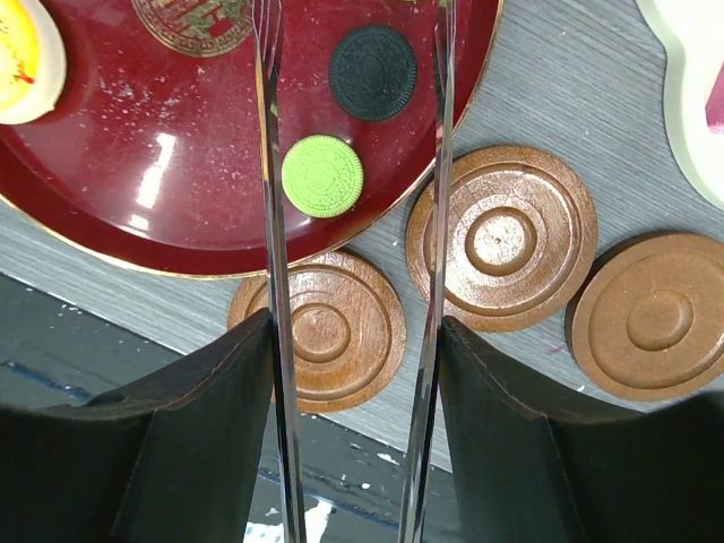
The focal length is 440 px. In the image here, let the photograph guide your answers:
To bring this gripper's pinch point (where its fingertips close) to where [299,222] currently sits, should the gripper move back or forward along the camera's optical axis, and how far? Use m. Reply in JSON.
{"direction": "forward", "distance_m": 0.106}

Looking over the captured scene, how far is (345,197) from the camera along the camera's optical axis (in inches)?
9.58

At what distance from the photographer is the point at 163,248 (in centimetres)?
25.7

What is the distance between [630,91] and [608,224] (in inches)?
2.88

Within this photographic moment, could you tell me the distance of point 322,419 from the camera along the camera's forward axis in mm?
300

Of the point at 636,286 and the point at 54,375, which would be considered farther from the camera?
the point at 54,375

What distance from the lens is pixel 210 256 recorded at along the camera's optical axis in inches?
10.10

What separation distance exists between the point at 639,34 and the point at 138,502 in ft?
0.946

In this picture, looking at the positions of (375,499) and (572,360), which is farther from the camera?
(375,499)

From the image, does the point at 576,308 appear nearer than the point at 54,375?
Yes

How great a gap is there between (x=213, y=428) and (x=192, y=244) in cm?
19.4

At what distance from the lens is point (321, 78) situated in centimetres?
23.3

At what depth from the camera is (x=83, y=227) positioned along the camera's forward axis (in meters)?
0.246

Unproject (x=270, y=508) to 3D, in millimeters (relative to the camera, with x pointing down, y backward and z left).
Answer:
(172, -318, 67)

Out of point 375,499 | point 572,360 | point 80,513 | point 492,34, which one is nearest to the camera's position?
point 80,513

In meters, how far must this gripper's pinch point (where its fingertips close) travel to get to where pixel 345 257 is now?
0.110

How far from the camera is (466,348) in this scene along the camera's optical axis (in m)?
0.110

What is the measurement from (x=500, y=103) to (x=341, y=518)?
297 mm

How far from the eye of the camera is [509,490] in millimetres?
75

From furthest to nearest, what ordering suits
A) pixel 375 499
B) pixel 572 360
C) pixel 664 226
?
pixel 375 499
pixel 572 360
pixel 664 226

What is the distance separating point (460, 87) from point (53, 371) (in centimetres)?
30.7

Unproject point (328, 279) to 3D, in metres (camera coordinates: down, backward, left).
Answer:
(0.005, -0.261, 0.021)

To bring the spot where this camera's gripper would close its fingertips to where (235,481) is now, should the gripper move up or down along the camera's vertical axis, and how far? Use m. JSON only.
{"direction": "down", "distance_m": 0.031}

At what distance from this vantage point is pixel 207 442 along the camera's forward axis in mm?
84

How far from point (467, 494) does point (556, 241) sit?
7.22 inches

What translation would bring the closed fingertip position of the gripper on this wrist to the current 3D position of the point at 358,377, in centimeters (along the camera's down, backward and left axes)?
(4.9, -12.9, 0.1)

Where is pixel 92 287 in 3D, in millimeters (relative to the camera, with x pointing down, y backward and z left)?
(11, -274, 170)
